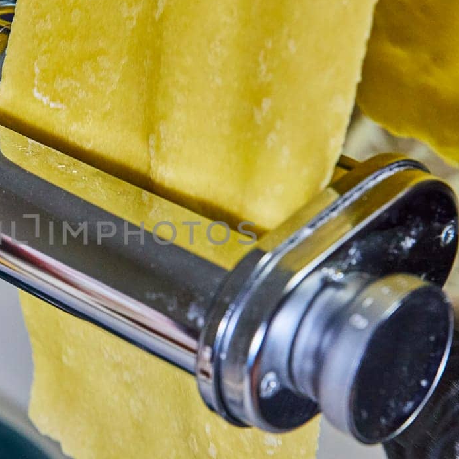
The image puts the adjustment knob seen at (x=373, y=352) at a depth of 0.354 meters.
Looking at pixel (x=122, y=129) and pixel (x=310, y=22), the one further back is pixel (x=122, y=129).
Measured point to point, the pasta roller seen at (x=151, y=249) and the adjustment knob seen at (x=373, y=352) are 0.064 meters apart.
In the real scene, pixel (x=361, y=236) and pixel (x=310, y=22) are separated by 0.056 meters, point to point.
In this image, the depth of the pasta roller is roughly 0.380 meters.
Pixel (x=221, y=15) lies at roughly 0.390 meters from the camera.
